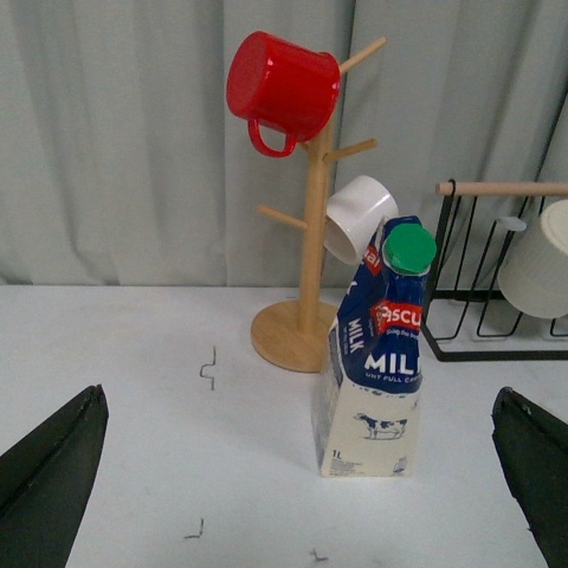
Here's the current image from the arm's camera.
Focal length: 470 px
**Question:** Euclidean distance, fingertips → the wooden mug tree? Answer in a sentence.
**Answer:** The distance separating the wooden mug tree from the fingertips is 0.428 meters.

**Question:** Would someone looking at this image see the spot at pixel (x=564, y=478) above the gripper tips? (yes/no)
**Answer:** No.

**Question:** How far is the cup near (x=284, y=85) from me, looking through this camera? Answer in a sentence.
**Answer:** The depth of the cup near (x=284, y=85) is 0.352 meters.

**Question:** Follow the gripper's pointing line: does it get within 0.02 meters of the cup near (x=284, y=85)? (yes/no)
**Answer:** No.

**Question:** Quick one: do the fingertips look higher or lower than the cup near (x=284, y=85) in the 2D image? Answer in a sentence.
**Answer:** The fingertips are lower in the 2D image.

